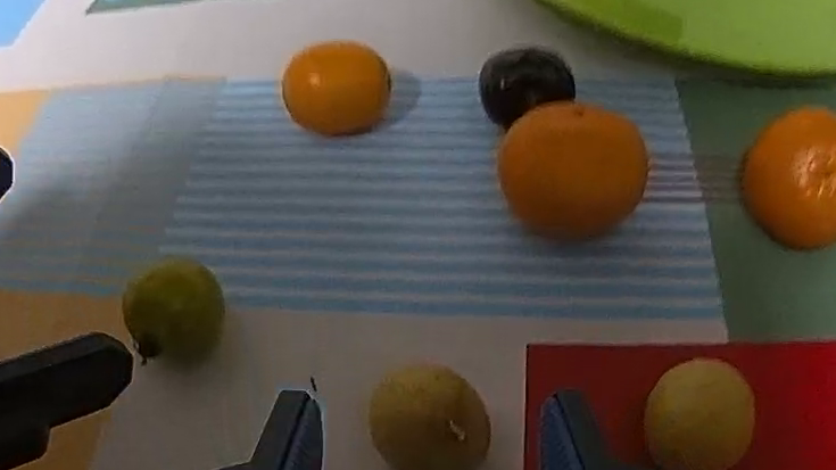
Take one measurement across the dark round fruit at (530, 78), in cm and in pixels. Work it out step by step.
Physical size ≈ 2.9 cm
Opposite edges: (481, 100), (565, 63)
Size in pixels = √((565 - 481)² + (100 - 63)²) = 92 px
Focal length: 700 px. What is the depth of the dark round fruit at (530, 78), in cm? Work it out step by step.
Distance = focal length × physical size / size in pixels = 700 × 2.9 / 92 = 22.1 cm
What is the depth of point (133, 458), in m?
0.165
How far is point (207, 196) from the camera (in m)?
0.222
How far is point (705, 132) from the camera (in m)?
0.226
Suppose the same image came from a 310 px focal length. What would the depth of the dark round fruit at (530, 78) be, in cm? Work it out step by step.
Distance = focal length × physical size / size in pixels = 310 × 2.9 / 92 = 9.8 cm
